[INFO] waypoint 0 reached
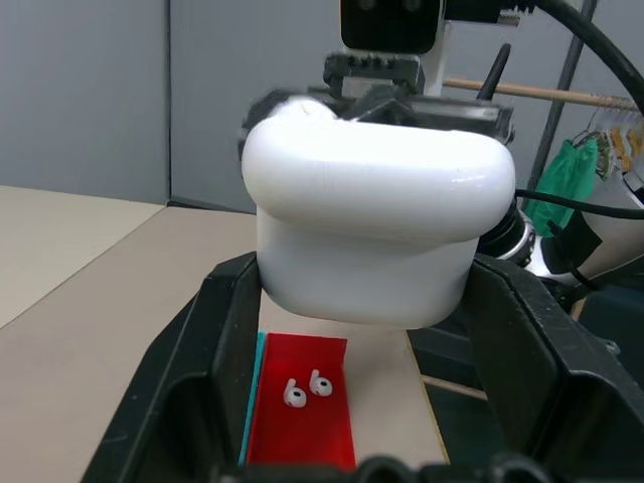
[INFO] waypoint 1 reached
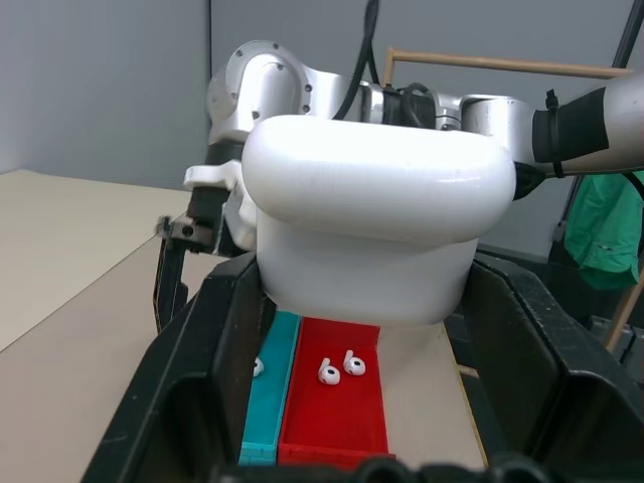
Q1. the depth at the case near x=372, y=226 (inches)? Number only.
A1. 3.0

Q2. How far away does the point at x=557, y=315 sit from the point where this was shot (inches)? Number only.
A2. 2.6

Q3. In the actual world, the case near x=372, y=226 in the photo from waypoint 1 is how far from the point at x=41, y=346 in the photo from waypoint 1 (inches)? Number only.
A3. 14.4

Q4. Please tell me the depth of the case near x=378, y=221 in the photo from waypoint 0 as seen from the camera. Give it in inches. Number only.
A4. 2.9

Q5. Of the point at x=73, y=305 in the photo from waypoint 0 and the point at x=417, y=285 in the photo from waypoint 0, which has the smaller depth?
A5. point at x=417, y=285 in the photo from waypoint 0

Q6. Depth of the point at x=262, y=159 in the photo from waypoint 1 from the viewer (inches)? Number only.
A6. 2.9

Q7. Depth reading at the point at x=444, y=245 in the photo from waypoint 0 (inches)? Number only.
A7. 3.2

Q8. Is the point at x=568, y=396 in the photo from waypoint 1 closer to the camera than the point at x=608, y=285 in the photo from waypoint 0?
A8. Yes.

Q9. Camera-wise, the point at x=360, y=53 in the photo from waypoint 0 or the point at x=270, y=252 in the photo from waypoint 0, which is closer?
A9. point at x=270, y=252 in the photo from waypoint 0

